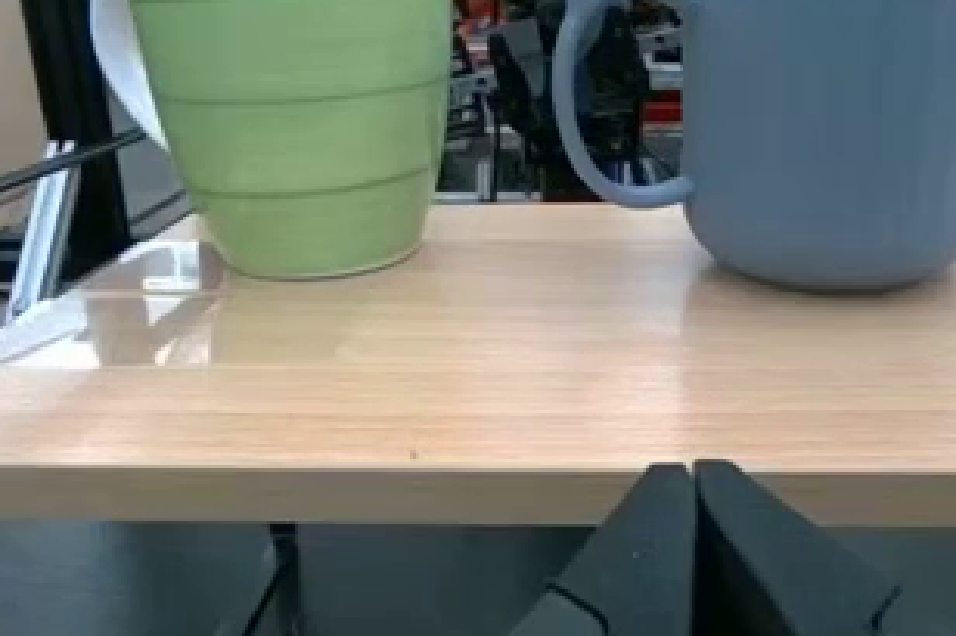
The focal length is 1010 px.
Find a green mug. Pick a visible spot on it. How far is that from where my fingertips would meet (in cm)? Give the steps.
Where the fingertips would meet: pixel (684, 502), depth ≈ 10.9 cm
Green mug: pixel (280, 69), depth ≈ 25.9 cm
Ahead = object depth - fingertip depth = 25.9 - 10.9 = 15.0 cm
Right of the fingertips ≈ -8.9 cm
Down from the fingertips ≈ -8.6 cm
Total distance = √(ahead² + right² + down²) = √(15.0² + (-8.9)² + (-8.6)²) = 19.4 cm
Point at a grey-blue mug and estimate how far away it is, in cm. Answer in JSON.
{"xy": [839, 97], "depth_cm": 24.0}
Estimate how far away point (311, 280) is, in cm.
29.1
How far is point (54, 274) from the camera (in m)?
0.702
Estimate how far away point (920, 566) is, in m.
0.418
